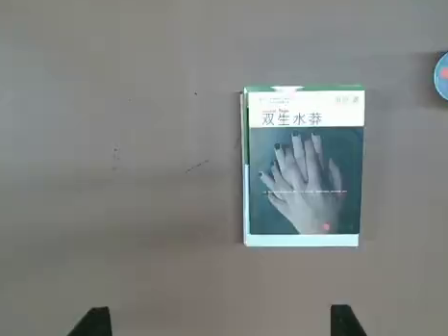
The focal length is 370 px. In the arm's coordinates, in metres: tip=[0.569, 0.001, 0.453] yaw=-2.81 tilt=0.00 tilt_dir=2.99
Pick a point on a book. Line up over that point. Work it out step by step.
Book: at (303, 165)
Where the gripper would land: (239, 178)
Gap right in the picture ≈ 0.094 m
Gap up in the picture ≈ 0.025 m
Picture right, in the arm's axes = (cos(yaw), sin(yaw)) = (cos(-2.81), sin(-2.81)) = (-0.946, -0.326)
Picture up, in the arm's axes = (-sin(yaw), cos(yaw)) = (0.326, -0.946)
Move = gap right × picture right + gap up × picture up = 0.094 × (-0.946, -0.326) + 0.025 × (0.326, -0.946) = (-0.081, -0.054) m
Goal = tip + move = (0.569, 0.001) + (-0.081, -0.054) = (0.488, -0.053) m
Distance to move = √((-0.081)² + (-0.054)²) = 0.097 m
Lined up before the move (within 0.02 m)? 0.097 ≥ 0.02, so no
